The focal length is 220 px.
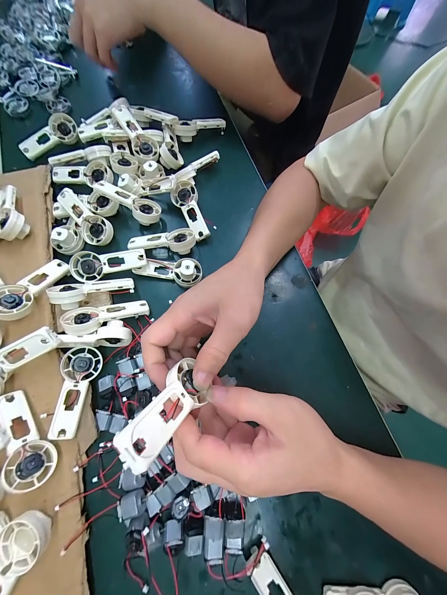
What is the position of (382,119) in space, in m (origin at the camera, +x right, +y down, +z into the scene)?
(0.164, -0.185, 0.232)

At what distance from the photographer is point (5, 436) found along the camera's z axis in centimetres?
20.8

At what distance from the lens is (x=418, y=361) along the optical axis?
0.935 ft

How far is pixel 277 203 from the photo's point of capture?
0.275m

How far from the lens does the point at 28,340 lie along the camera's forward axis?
22.3 centimetres

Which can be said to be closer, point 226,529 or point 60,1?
point 226,529

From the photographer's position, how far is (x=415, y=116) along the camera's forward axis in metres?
0.204

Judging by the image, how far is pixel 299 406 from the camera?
0.169 meters

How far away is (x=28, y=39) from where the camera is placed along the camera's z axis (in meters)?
0.431

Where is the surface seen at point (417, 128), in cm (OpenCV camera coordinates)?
(17.8, -15.5, 20.5)

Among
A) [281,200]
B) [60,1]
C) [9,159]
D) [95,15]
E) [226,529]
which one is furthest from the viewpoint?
[60,1]

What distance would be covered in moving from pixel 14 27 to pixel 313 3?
56.0 centimetres

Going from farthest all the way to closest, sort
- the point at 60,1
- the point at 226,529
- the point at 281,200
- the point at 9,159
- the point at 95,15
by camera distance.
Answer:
the point at 60,1
the point at 9,159
the point at 95,15
the point at 281,200
the point at 226,529

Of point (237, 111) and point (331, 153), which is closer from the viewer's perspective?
point (331, 153)

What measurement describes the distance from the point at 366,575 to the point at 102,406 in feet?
1.060

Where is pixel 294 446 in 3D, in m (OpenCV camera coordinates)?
(0.049, 0.102, 0.153)

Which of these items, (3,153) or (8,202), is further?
(3,153)

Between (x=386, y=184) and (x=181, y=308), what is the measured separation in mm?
268

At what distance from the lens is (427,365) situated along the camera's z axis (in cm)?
27.6

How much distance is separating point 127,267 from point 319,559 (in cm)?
38.5

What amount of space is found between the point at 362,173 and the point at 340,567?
41.8 cm

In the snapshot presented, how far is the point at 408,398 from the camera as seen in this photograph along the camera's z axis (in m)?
0.297

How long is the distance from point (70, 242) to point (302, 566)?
1.532 ft
